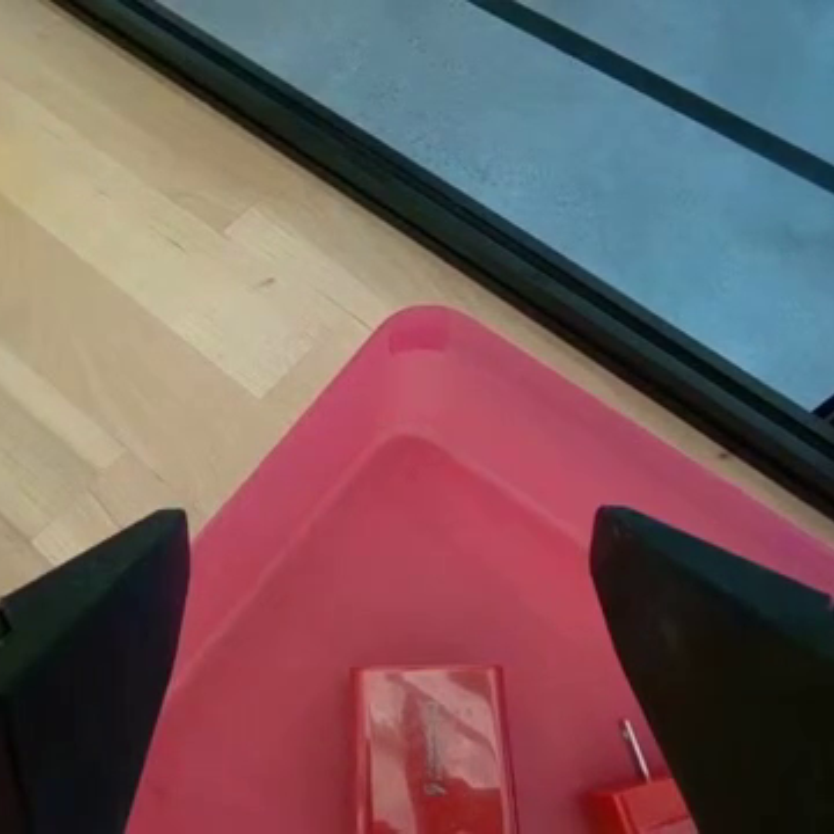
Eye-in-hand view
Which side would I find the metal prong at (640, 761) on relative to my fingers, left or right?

I'd say right.

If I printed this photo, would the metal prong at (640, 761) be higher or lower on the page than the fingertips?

The metal prong at (640, 761) is lower in the photo.

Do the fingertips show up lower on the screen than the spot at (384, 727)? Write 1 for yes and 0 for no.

0.

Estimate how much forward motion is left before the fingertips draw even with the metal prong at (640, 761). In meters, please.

Approximately 0.086 meters.

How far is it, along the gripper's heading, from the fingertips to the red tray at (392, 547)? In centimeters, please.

That'd be 13.6 centimeters.

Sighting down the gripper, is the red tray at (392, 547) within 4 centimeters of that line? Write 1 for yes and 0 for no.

0

